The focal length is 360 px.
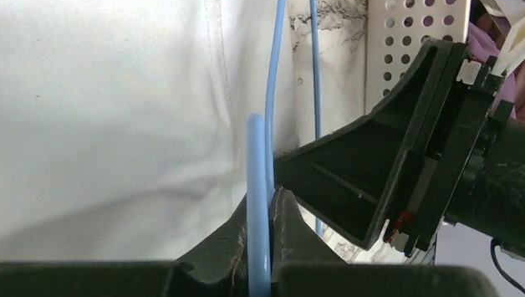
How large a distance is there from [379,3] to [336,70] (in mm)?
74

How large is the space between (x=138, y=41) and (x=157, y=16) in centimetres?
1.5

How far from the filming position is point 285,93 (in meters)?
0.234

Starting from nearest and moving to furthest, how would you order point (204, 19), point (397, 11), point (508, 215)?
point (508, 215), point (204, 19), point (397, 11)

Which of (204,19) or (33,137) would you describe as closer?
(33,137)

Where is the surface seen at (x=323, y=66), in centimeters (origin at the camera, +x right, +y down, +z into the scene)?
(4.5, -6.1, 26.7)

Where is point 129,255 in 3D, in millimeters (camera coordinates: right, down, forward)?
(-58, 46, 161)

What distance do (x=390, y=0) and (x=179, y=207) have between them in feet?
0.786

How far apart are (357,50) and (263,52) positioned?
13.0 cm

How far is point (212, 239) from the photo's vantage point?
0.304ft

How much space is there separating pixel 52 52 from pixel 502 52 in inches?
6.84

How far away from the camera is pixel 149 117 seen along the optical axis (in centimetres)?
16.0

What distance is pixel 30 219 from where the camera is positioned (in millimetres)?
129

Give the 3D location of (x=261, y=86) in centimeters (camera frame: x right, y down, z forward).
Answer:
(0.0, -3.6, 21.3)

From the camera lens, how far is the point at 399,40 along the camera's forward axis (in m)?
0.293

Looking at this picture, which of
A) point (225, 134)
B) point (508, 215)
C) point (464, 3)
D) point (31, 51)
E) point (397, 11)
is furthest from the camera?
point (397, 11)

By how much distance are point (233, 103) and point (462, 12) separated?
18.8cm

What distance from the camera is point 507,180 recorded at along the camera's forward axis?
0.474 ft

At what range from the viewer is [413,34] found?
284mm

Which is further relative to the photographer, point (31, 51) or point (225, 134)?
point (225, 134)

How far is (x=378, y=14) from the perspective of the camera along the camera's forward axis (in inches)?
11.86

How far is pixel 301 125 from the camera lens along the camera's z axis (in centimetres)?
25.4

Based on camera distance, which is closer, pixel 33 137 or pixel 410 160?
pixel 33 137
